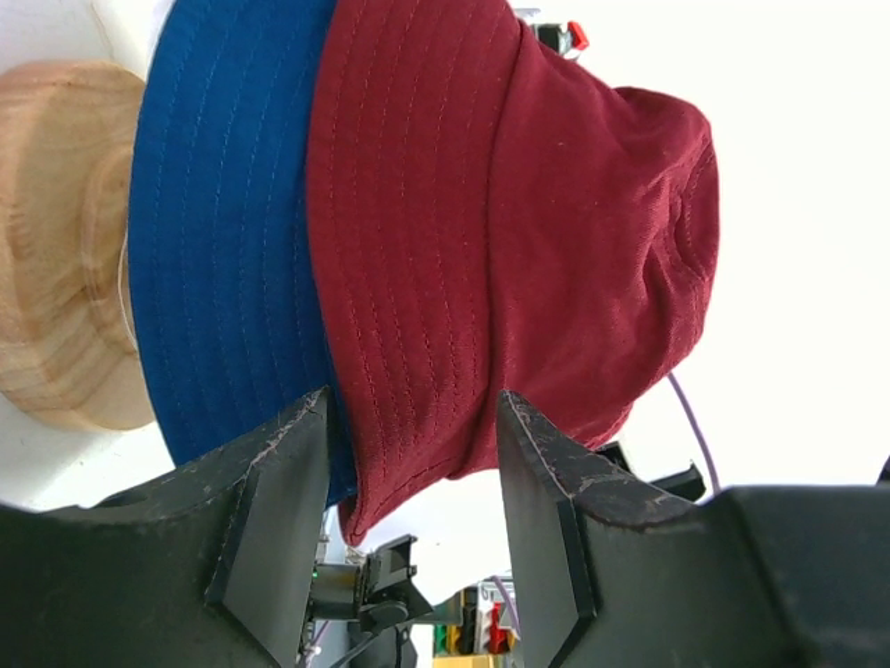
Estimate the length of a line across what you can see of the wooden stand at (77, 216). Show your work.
Real span ≈ 13.3 cm
Opposite edges: (77, 61), (77, 429)
Span in pixels = 429 - 61 = 368 px
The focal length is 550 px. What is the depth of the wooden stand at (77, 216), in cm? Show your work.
Distance from the camera = focal length * real span / span in pixels = 550 * 13.3 / 368 = 19.9 cm
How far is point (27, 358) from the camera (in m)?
0.17
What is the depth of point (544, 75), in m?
0.16
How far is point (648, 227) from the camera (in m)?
0.16
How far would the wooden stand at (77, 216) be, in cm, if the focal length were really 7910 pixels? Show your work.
Distance from the camera = focal length * real span / span in pixels = 7910 * 13.3 / 368 = 285.9 cm
